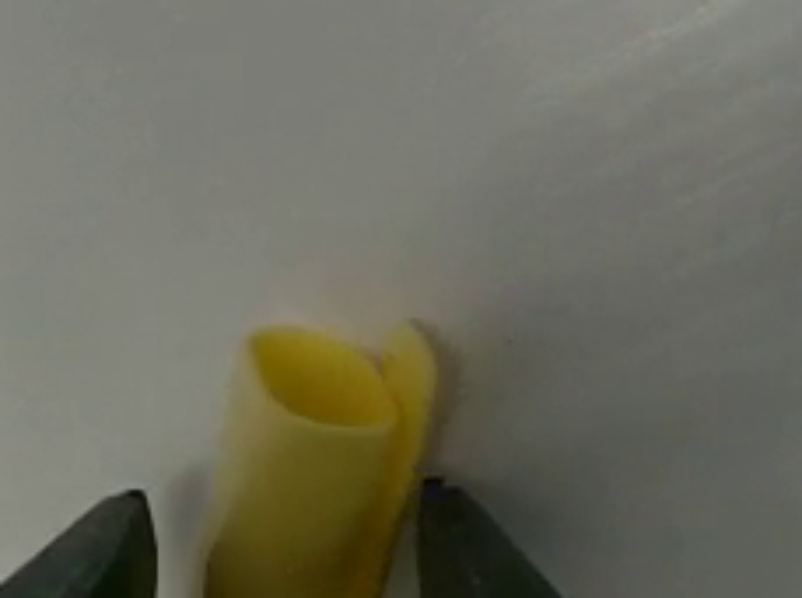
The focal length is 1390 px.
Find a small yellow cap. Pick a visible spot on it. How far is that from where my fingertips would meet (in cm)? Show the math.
Where the fingertips would meet: pixel (284, 521), depth ≈ 14.9 cm
Small yellow cap: pixel (295, 508), depth ≈ 13.8 cm
Forward = object depth - fingertip depth = 13.8 - 14.9 = -1.1 cm
Right of the fingertips ≈ 0.2 cm
Down from the fingertips ≈ -0.3 cm
Total distance = √(forward² + right² + down²) = √((-1.1)² + 0.2² + (-0.3)²) = 1.2 cm
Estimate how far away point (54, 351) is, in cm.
16.0
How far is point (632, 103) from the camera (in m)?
0.134
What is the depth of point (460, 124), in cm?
14.0
